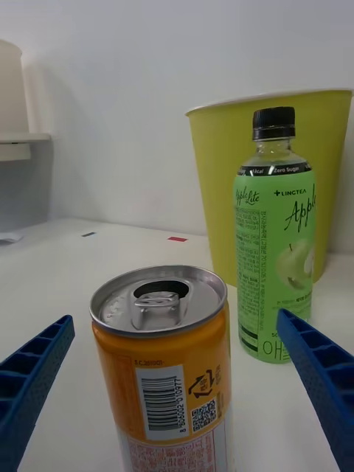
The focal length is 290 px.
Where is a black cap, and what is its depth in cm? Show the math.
Pixel: (278, 122)
Endpoints: (253, 124), (294, 122)
Size in the image = sqrt((294 - 253)^2 + (124 - 122)^2) = 41 px
Actual size: about 2.9 cm
Distance from the camera = focal length * actual size / size in the image = 290 * 2.9 / 41 = 20.5 cm
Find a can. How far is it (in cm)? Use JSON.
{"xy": [164, 352], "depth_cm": 8.8}
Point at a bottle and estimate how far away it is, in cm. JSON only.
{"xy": [274, 200], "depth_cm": 20.4}
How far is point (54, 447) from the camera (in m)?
0.20
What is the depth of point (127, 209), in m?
0.72
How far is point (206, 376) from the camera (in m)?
0.10
